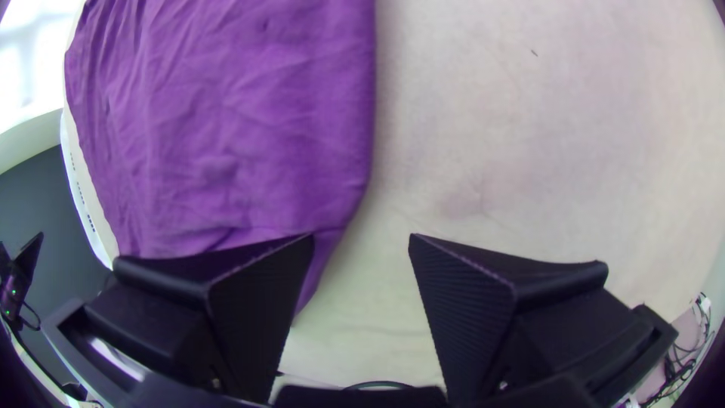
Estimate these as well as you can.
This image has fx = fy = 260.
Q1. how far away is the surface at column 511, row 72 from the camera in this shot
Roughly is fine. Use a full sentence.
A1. In this image, the depth of the surface at column 511, row 72 is roughly 91mm.

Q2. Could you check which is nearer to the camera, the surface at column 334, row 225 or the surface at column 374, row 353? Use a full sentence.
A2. Weighing the surface at column 334, row 225 against the surface at column 374, row 353 for camera distance, the nearer is the surface at column 334, row 225.

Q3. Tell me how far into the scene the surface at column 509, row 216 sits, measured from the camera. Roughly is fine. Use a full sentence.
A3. The estimated depth of the surface at column 509, row 216 from the camera is 113mm.

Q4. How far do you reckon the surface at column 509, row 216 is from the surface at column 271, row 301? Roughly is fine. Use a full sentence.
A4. The distance of the surface at column 509, row 216 from the surface at column 271, row 301 is about 111mm.

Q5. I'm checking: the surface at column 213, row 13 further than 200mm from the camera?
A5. No.

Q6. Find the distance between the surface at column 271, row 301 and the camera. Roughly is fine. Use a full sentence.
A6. The z-distance from the camera to the surface at column 271, row 301 is 68mm.

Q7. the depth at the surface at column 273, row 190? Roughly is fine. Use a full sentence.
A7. The depth at the surface at column 273, row 190 is 118mm.

